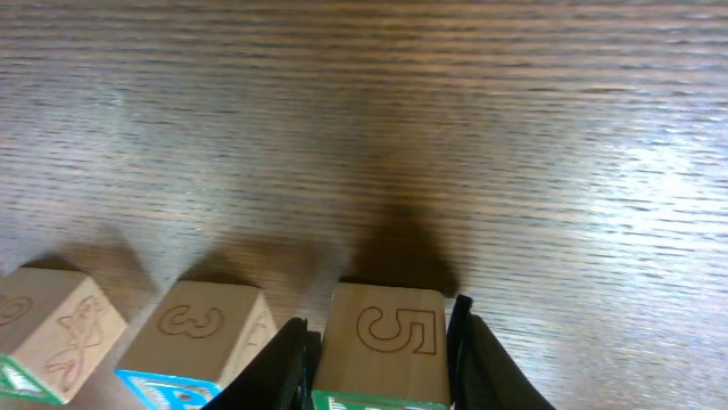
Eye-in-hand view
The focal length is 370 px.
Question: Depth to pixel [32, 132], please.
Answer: ~8.9 cm

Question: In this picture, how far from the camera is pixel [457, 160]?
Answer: ~7.5 cm

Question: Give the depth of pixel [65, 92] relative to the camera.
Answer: ~8.1 cm

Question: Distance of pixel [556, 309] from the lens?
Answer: ~9.7 cm

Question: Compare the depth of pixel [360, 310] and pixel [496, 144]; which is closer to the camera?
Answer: Pixel [496, 144]

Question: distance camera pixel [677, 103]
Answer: ~6.2 cm

